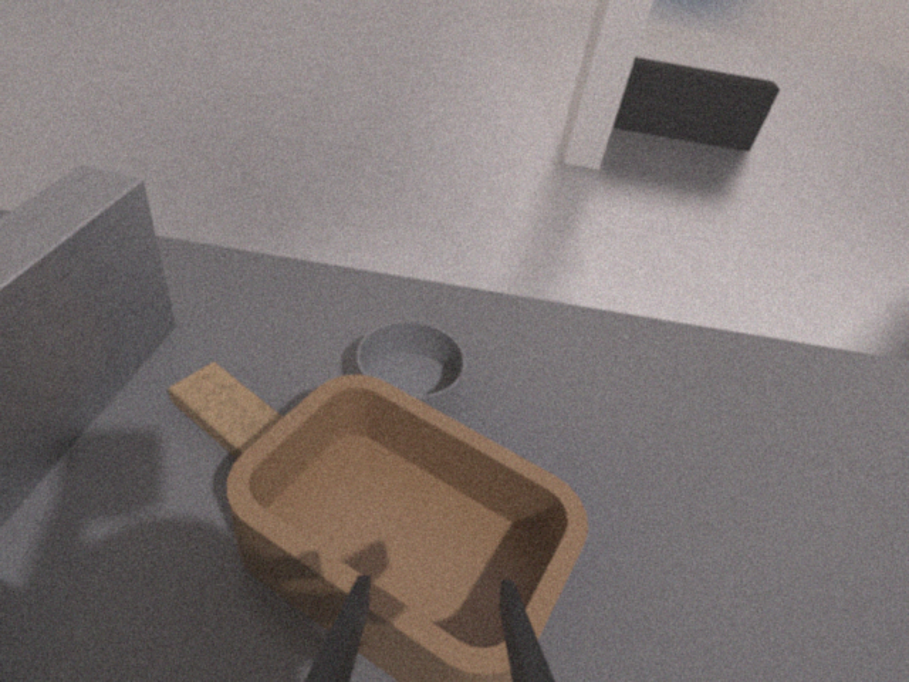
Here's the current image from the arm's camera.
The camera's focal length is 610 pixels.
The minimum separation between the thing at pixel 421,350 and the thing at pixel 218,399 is 3.7 centimeters.
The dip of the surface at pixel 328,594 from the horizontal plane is 90 degrees.
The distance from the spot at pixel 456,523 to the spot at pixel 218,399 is 12.3 centimeters.
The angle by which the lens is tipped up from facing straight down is 48 degrees.
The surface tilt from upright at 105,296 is 0 degrees.
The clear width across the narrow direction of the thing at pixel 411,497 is 6.8 centimeters.
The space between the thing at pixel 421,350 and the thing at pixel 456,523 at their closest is 0.8 centimeters.
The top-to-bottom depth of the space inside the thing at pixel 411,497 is 3.3 centimeters.
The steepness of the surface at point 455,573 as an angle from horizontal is 0 degrees.
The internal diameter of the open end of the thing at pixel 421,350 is 5.1 centimeters.
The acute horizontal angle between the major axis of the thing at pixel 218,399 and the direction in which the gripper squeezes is 37 degrees.
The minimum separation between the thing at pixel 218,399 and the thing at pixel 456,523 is 1.0 centimeters.
